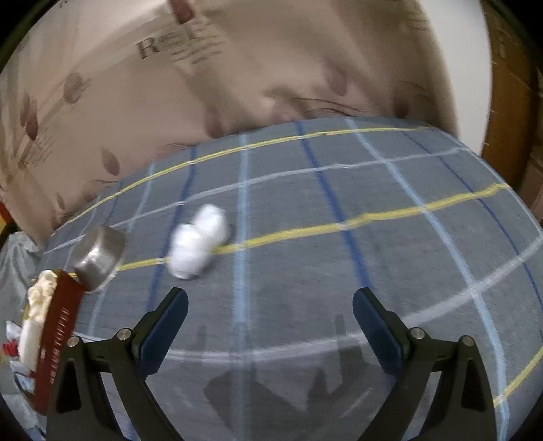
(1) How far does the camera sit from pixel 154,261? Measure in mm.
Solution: 226 mm
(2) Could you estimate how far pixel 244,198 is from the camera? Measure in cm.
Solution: 26.6 cm
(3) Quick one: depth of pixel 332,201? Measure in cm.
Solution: 22.7 cm
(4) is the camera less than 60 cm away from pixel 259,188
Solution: Yes
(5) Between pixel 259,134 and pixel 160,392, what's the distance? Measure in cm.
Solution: 40.8 cm
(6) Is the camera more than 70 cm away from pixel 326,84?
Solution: No
